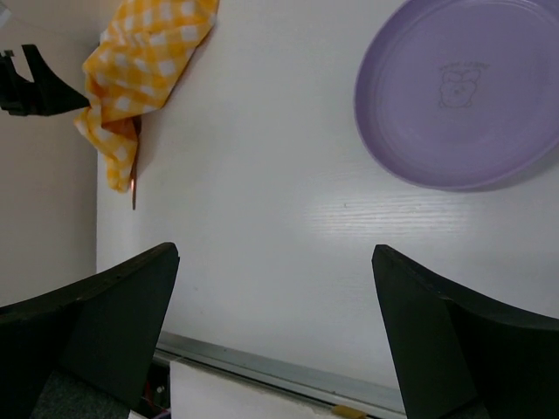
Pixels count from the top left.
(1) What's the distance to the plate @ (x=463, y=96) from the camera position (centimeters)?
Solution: 32
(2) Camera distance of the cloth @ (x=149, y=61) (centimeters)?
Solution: 58
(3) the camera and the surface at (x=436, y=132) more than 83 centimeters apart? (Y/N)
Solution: N
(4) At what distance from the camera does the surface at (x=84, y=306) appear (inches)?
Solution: 3
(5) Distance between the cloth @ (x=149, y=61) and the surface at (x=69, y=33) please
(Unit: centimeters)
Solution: 45
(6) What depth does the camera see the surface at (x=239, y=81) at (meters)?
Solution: 0.51
